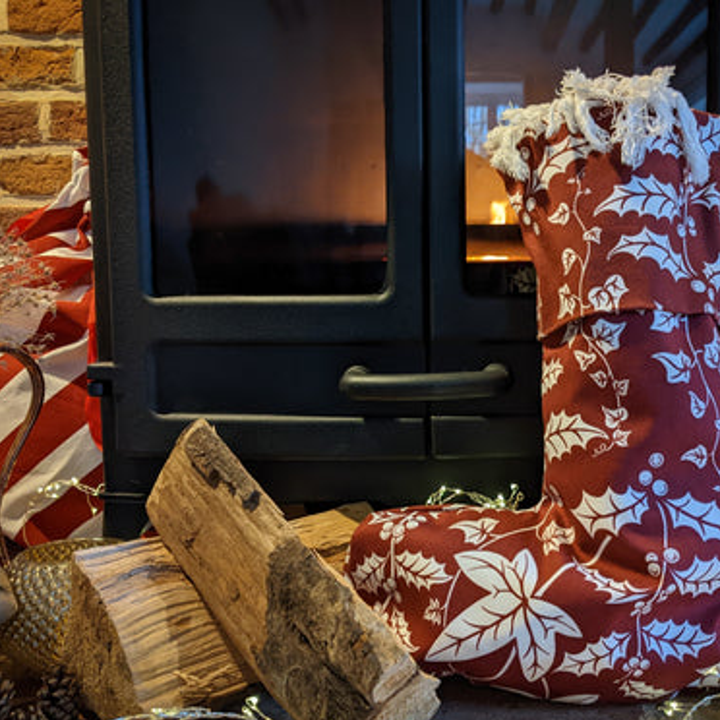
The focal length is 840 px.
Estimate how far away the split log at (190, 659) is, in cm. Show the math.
Edges: (84, 702), (368, 507)
Physical size ≈ 31.3 cm
Size in the image = √((368 - 84)² + (702 - 507)²) = 345 px
Depth = focal length · physical size / size in the image = 840 · 31.3 / 345 = 76.2 cm
